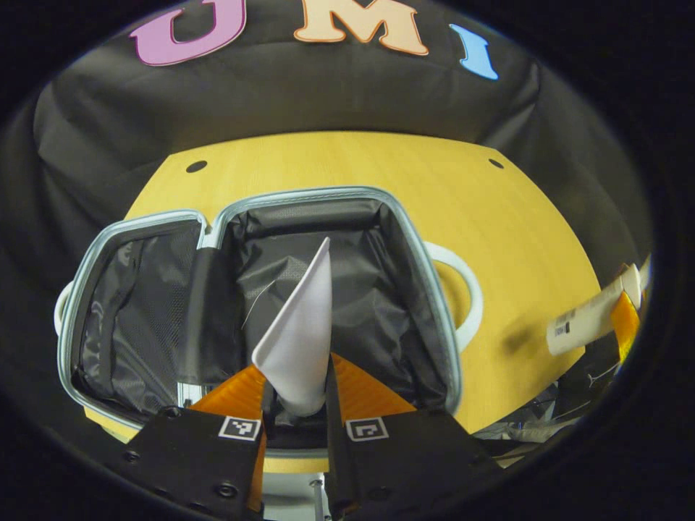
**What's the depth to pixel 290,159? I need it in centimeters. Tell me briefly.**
Pixel 290,159 appears at a camera distance of 44 cm.

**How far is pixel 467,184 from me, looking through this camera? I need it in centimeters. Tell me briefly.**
The camera sees pixel 467,184 at a depth of 46 cm.

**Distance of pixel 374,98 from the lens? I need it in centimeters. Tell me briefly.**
The range from the camera to pixel 374,98 is 46 cm.

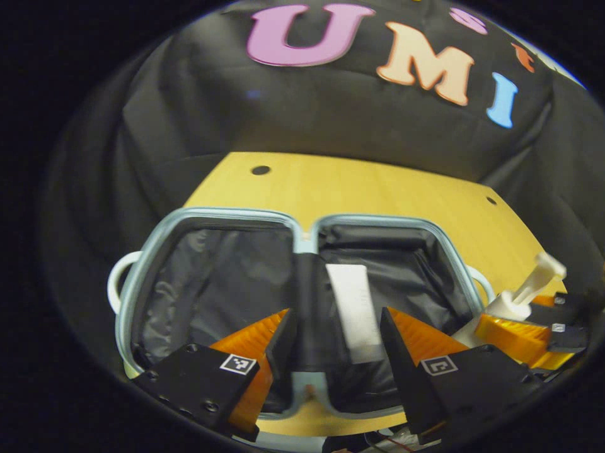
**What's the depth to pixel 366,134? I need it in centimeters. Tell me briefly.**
Pixel 366,134 appears at a camera distance of 53 cm.

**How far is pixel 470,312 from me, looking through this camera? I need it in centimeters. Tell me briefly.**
The camera sees pixel 470,312 at a depth of 18 cm.

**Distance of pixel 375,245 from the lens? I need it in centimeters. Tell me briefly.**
The range from the camera to pixel 375,245 is 31 cm.

